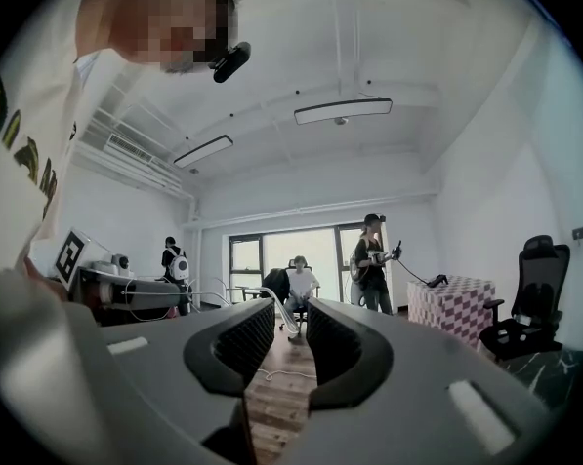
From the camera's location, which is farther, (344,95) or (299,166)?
(299,166)

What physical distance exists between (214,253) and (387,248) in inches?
161.09

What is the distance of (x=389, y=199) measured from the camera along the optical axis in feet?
8.554

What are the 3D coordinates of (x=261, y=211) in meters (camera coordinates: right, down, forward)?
(-0.669, -0.473, 3.194)

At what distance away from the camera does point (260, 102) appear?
1828 mm

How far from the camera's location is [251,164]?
3.201 m

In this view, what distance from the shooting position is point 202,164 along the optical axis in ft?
9.940

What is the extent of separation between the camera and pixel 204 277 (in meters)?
3.596

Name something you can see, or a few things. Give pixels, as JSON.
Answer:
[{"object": "standing person", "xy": [373, 251]}]

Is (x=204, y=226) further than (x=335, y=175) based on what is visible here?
Yes

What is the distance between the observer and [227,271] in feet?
11.651

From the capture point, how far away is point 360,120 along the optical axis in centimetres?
212.4

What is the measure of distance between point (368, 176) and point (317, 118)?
1.739 meters

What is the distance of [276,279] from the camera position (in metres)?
2.610

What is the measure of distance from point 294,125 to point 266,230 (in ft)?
7.449

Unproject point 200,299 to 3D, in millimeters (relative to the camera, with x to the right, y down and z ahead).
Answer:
(-2499, 1872, 3516)

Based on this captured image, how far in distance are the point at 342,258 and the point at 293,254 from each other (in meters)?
1.111

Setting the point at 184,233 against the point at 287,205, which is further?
the point at 184,233
